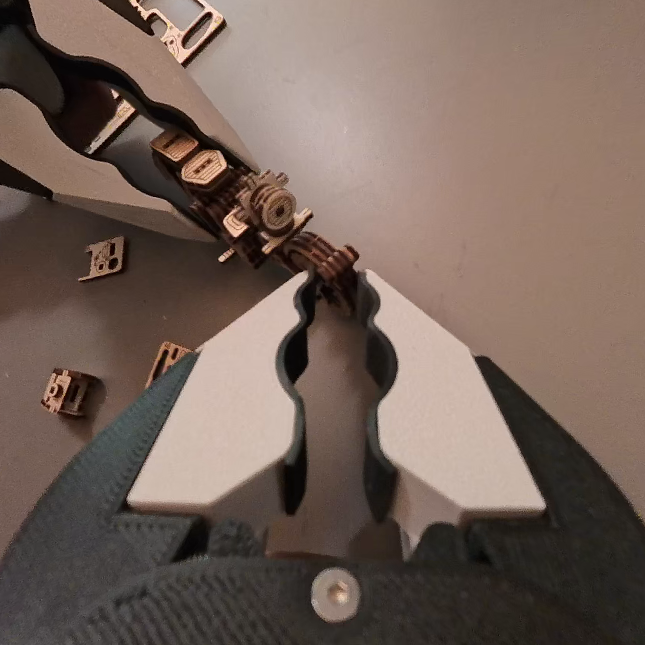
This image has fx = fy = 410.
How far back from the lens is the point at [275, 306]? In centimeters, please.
11.1 centimeters

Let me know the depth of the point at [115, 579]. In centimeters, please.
5.7 centimeters

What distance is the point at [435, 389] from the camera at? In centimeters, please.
8.4 centimeters

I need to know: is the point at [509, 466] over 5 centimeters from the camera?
yes

